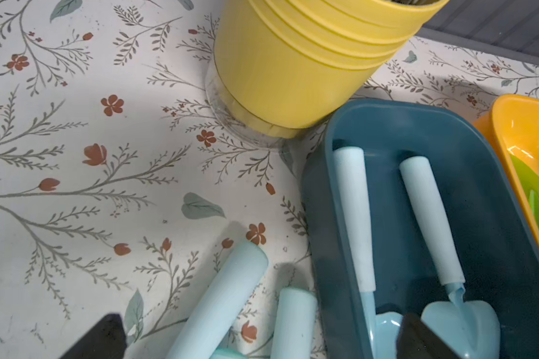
[INFO] fingertip distance (the pencil cup @ [308, 34]) (centimeters): 12.4
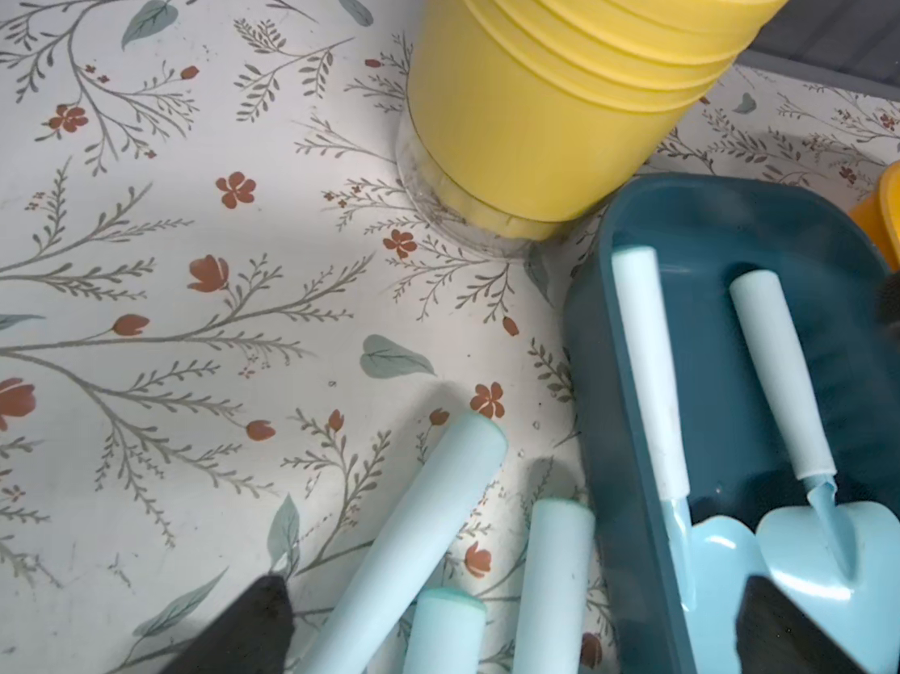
[INFO] fingertip distance (the dark teal plastic box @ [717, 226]) (centimeters): 22.6
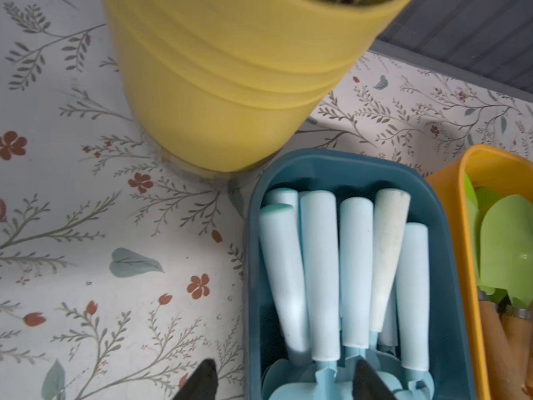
[INFO] fingertip distance (the blue storage box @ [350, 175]) (centimeters): 14.2
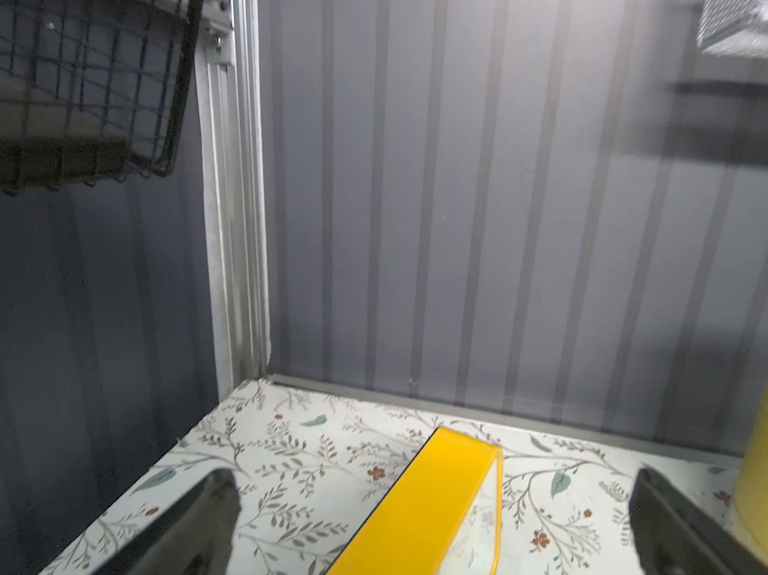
[INFO] fingertip distance (the yellow box @ [413, 566]) (centimeters): 11.6
